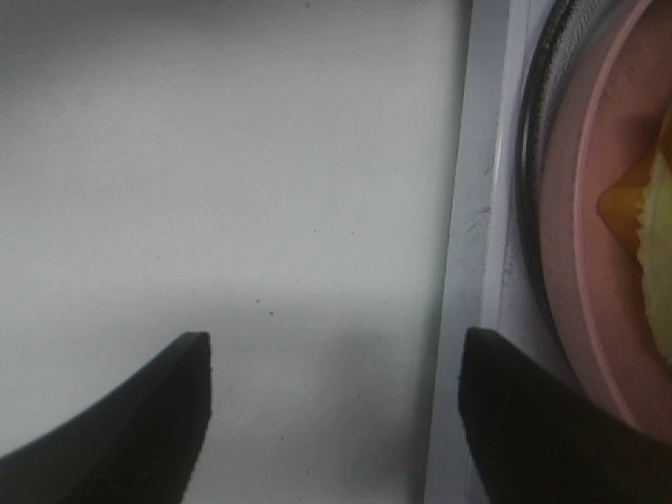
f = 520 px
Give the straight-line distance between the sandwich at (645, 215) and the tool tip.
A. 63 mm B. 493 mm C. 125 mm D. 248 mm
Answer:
C.
